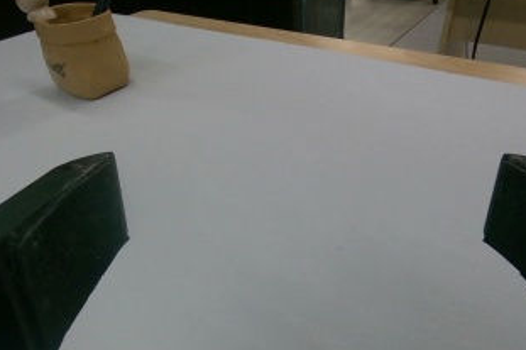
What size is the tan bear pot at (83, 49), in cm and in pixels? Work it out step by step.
True size ≈ 10.3 cm
Edge pixels: (67, 5), (98, 96)
Size in pixels = √((98 - 67)² + (96 - 5)²) = 96 px
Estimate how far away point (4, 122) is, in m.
0.349
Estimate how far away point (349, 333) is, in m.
0.173
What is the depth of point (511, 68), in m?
0.435
